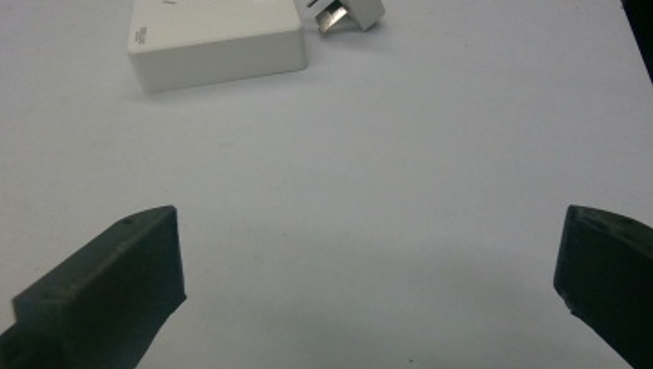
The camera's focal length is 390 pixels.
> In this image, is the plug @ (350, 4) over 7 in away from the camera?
Yes
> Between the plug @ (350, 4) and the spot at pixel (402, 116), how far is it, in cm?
7.5 cm
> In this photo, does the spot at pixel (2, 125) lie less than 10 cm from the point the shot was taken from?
No
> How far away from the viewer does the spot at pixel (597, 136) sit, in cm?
17.8 cm
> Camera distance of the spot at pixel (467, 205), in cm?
15.6 cm
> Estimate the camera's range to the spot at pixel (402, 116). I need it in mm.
190 mm
